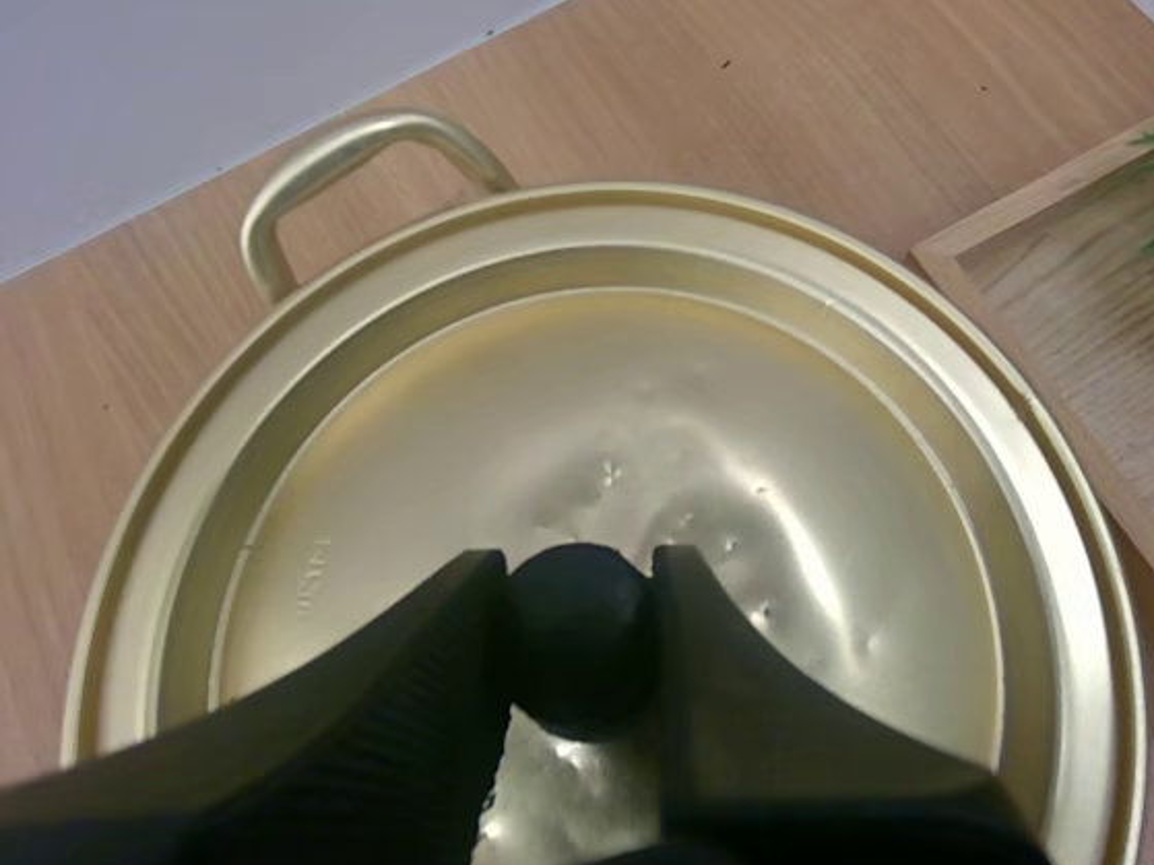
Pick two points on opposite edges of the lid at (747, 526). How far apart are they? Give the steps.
Actual size ≈ 17.0 cm
Endpoints: (164, 442), (1118, 580)
Size in the image = sqrt((1118 - 164)^2 + (580 - 442)^2) = 964 px
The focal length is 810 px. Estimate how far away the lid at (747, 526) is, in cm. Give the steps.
Distance = focal length * actual size / size in the image = 810 * 17.0 / 964 = 14.3 cm
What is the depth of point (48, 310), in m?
0.249
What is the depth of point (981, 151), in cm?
24.3
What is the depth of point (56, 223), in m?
0.256
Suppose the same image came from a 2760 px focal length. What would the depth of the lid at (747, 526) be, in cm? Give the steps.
Distance = focal length * actual size / size in the image = 2760 * 17.0 / 964 = 48.7 cm
